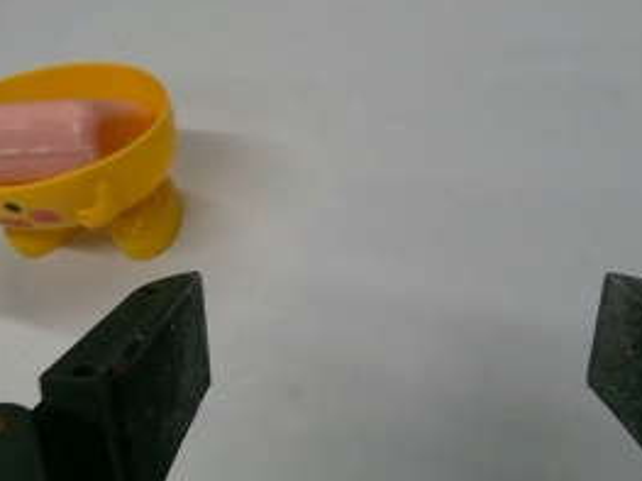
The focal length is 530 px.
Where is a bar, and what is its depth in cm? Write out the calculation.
Pixel: (10, 140)
Endpoints: (17, 104), (22, 182)
Apparent span = √((22 - 17)² + (182 - 104)²) = 78 px
Real span ≈ 2.7 cm
Depth = focal length × real span / apparent span = 530 × 2.7 / 78 = 18.3 cm
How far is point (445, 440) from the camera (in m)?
0.163
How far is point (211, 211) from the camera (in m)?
0.240
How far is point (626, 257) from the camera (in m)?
0.184
